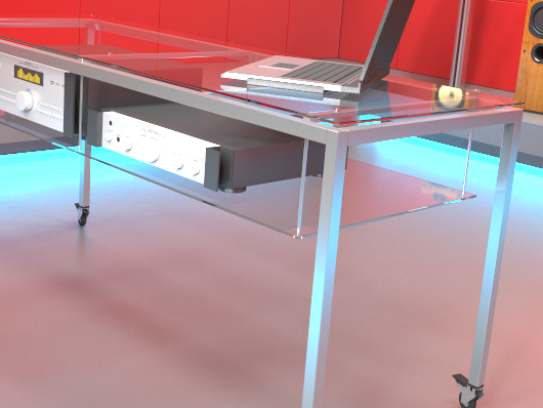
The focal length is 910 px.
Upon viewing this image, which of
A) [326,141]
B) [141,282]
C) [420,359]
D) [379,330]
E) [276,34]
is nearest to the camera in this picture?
[326,141]

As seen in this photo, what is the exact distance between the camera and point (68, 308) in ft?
7.78

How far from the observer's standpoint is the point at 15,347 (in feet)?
7.01

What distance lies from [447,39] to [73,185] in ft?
9.15

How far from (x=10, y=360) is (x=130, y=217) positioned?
1.13 metres

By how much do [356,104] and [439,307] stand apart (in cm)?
112

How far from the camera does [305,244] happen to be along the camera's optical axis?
3.01 m

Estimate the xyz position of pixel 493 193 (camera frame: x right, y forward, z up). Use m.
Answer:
(0.95, 3.86, 0.05)

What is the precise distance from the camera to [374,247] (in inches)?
119

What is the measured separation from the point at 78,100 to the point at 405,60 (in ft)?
12.7

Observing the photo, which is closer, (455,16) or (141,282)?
(141,282)

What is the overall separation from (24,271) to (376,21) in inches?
146

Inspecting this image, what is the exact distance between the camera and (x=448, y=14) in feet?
17.6

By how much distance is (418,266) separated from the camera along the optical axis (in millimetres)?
2886

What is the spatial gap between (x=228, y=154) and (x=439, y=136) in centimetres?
328

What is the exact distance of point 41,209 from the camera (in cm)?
316

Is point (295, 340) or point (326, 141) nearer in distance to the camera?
point (326, 141)

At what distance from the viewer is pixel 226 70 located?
1878 mm

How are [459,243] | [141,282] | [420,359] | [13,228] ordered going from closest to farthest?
[420,359] → [141,282] → [13,228] → [459,243]

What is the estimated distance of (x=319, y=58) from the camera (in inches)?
234

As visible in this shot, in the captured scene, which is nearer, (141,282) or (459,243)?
(141,282)

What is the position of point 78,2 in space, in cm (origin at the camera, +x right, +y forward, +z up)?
(-98, 460, 102)

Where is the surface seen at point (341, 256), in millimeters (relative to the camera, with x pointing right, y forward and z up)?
(226, 2918, -169)
